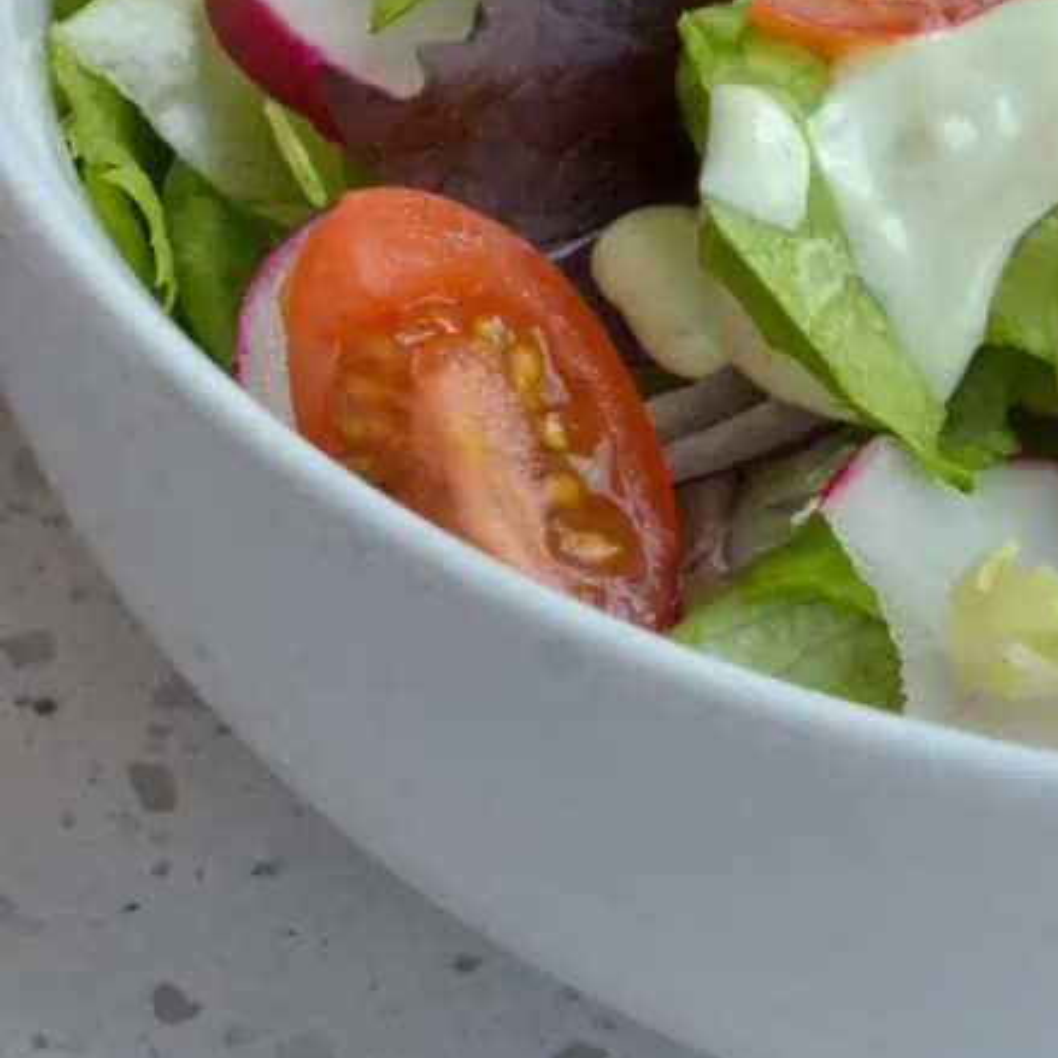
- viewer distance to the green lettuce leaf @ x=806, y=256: 40.5cm
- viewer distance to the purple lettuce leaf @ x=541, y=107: 42.5cm
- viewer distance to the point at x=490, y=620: 33.8cm
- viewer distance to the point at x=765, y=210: 40.5cm
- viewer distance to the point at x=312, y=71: 43.1cm
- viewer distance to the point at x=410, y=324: 39.9cm
